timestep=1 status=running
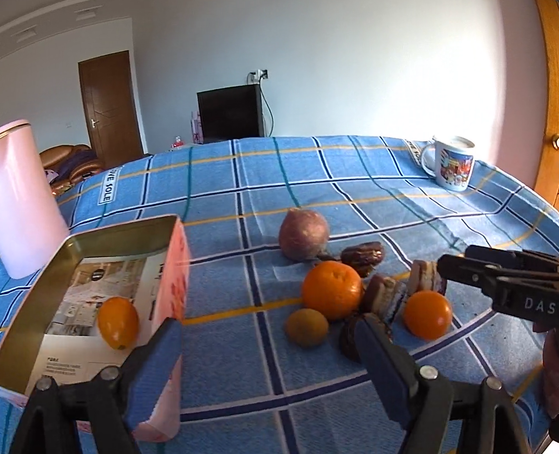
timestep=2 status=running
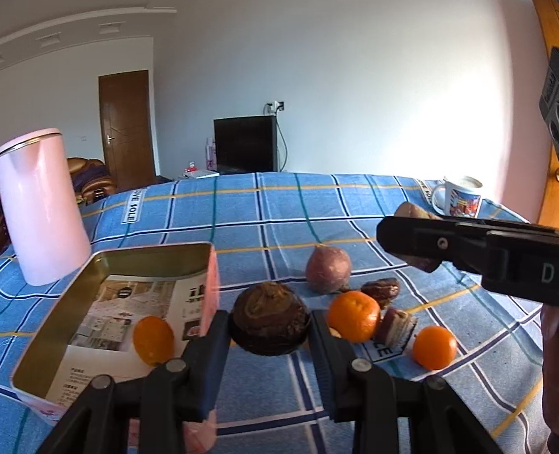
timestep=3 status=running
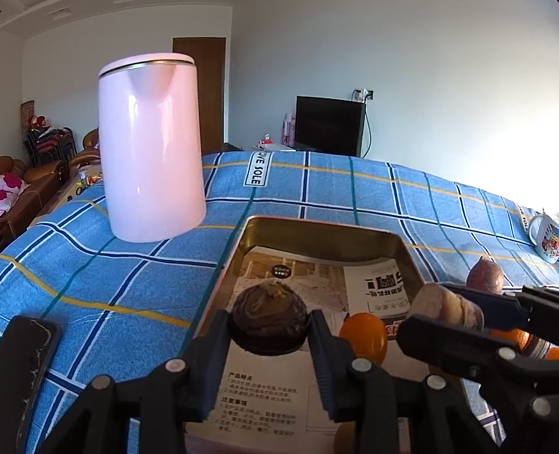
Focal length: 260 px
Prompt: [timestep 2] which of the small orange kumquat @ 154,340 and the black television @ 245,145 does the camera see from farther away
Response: The black television.

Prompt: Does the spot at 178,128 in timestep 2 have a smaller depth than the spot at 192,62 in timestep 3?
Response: Nope.

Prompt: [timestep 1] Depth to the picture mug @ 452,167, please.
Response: 39.3 centimetres.

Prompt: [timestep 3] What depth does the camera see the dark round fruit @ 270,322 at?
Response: 10.3 centimetres.

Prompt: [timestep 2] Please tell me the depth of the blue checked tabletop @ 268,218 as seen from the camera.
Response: 42.0 centimetres.

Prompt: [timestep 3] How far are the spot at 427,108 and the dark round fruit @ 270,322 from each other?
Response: 159.2 centimetres.

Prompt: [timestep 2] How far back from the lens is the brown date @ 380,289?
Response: 22.4 centimetres.

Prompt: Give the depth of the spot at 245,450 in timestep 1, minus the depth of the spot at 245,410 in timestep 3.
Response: -2.1 centimetres.

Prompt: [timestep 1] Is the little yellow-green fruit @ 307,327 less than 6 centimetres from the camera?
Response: Nope.

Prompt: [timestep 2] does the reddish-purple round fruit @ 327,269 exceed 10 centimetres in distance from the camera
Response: Yep.

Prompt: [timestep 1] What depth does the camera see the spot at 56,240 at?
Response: 27.1 centimetres.

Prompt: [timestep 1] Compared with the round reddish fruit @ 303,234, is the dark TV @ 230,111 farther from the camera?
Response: Yep.

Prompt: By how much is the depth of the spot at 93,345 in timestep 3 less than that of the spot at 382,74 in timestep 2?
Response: 98.1 centimetres.

